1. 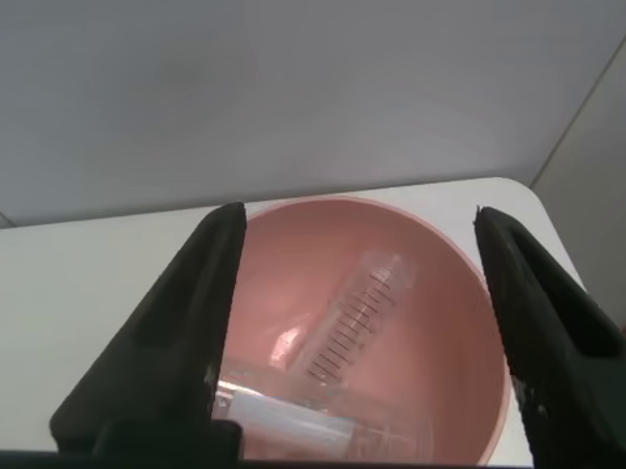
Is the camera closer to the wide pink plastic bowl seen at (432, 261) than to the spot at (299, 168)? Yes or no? Yes
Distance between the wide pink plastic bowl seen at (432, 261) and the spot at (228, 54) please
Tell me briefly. Somewhere around 14.8 cm.
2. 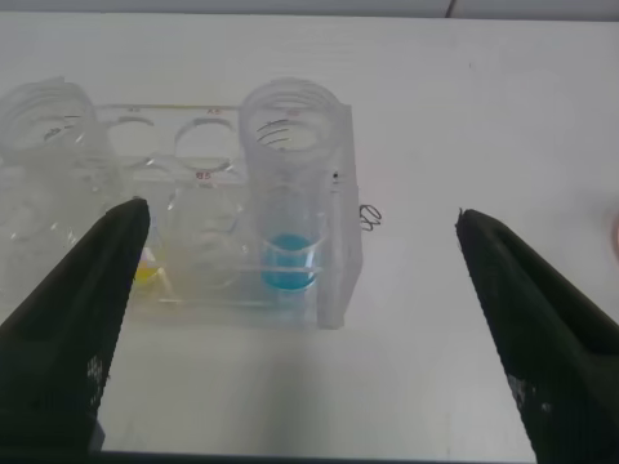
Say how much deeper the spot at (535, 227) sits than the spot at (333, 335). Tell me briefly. Just about 4.2 cm.
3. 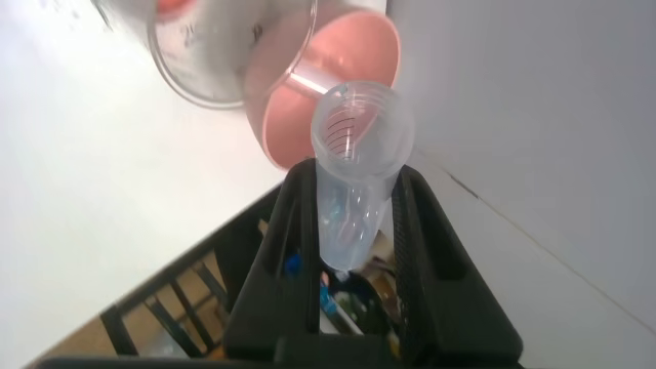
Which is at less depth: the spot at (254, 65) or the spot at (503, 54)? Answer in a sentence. Pretty sure it's the spot at (254, 65).
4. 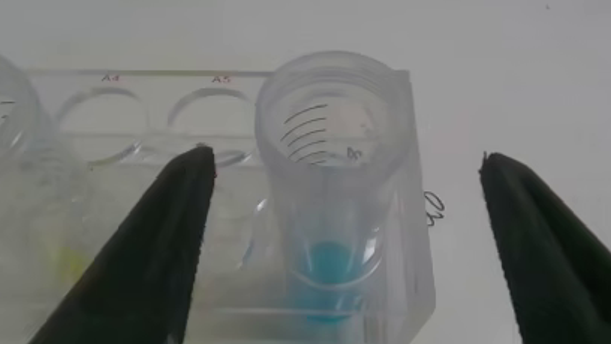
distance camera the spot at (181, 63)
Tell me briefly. Looks like 26.5 cm.
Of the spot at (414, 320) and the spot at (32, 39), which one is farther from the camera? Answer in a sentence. That's the spot at (32, 39).
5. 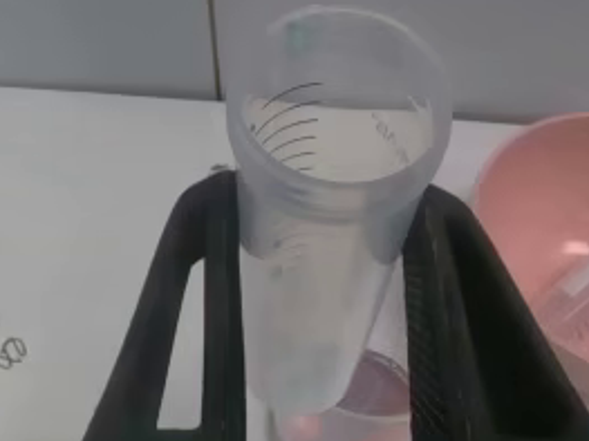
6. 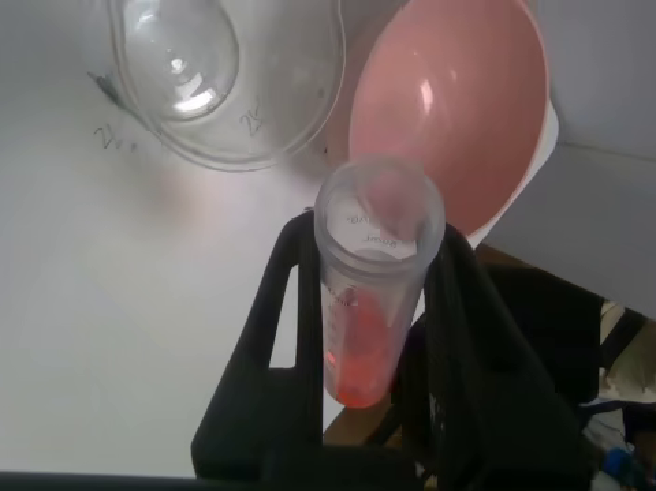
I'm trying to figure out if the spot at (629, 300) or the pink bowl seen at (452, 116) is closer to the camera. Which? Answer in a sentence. The nearer one is the pink bowl seen at (452, 116).
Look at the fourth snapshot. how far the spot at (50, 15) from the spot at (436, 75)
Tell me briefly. Approximately 22.4 cm.
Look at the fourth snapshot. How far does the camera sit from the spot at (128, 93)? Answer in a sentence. I'd estimate 25.3 cm.
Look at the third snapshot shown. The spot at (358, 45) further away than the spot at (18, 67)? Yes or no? Yes
